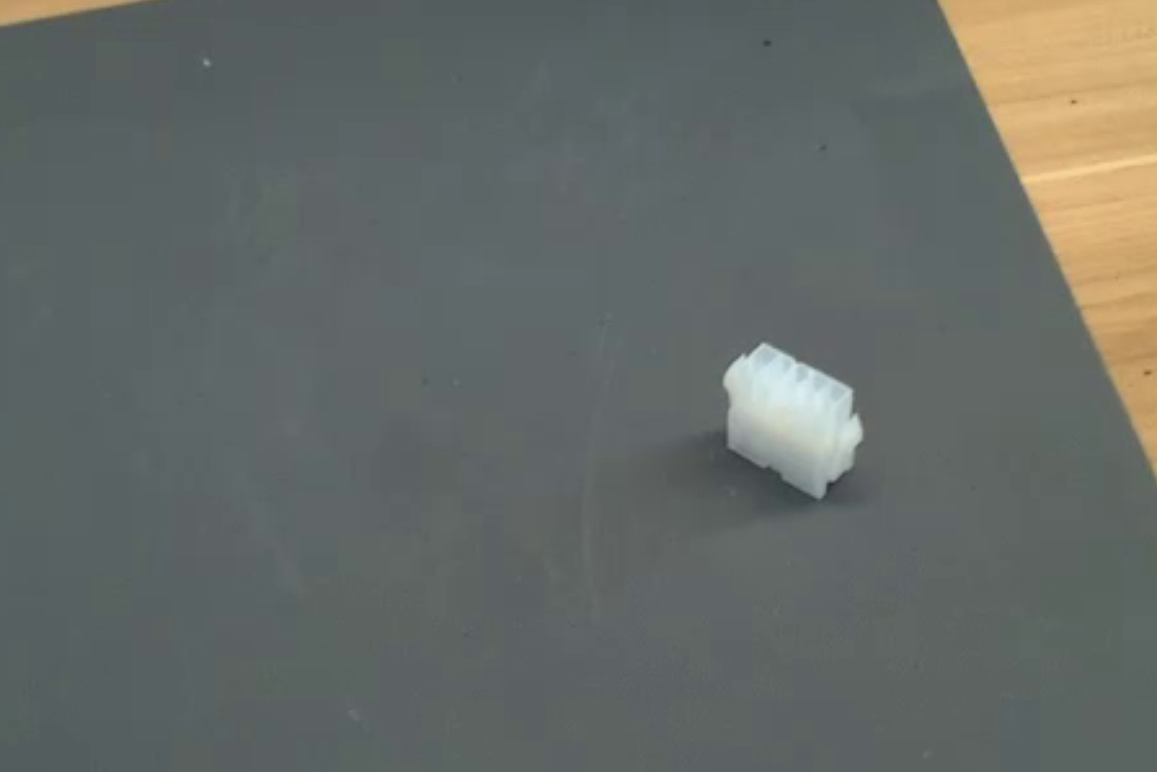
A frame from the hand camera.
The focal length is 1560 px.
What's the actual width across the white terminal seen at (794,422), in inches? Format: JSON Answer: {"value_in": 1.2}
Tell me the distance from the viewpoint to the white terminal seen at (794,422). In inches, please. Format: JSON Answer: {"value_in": 12.4}
